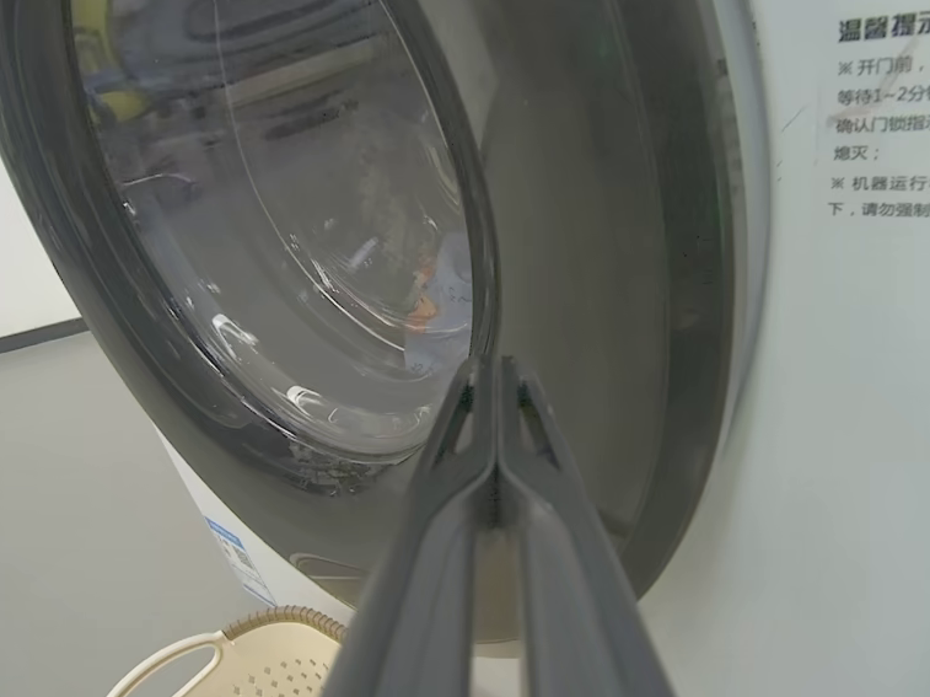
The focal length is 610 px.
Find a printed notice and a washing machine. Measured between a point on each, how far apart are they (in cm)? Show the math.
Printed notice: at (915, 107), depth ~ 11.1 cm
Washing machine: at (698, 162), depth ~ 11.5 cm
Gap across the image ~ 4.1 cm
Depth gap = 11.5 - 11.1 = 0.4 cm
Total distance = sqrt(gap across the image**2 + depth gap**2) = sqrt(4.1**2 + 0.4**2) = 4.1 cm
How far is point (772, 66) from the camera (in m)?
0.118
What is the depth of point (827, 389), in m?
0.140
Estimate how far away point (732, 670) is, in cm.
19.6
